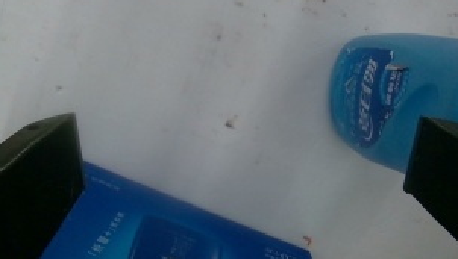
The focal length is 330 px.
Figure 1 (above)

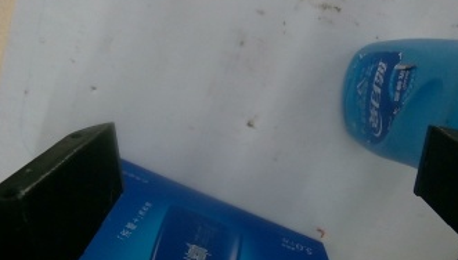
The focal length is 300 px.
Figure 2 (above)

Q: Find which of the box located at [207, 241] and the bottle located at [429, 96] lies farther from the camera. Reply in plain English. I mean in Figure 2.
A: The box is deeper.
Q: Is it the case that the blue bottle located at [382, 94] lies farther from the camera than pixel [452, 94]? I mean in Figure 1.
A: yes
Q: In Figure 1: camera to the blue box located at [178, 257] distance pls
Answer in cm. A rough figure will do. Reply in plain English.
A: Approximately 23 cm.
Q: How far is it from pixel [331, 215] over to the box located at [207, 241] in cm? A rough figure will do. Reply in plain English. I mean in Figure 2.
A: Roughly 14 cm in a straight line.
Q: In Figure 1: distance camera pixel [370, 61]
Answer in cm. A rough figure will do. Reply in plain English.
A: 21 cm from the camera.
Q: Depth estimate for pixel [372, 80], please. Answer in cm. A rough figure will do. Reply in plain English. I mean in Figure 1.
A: Maybe 20 cm.
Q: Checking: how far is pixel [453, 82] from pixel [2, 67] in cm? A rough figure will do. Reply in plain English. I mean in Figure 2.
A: 36 cm
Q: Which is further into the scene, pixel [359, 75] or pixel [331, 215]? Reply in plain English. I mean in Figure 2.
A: It's pixel [331, 215].
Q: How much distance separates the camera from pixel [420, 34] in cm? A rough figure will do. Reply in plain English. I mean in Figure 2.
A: 26 cm, roughly.
